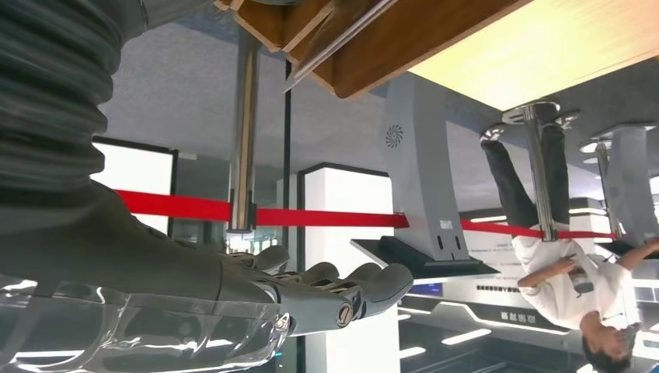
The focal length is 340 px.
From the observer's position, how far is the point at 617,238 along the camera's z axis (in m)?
2.653

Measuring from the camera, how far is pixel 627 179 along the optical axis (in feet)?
8.353
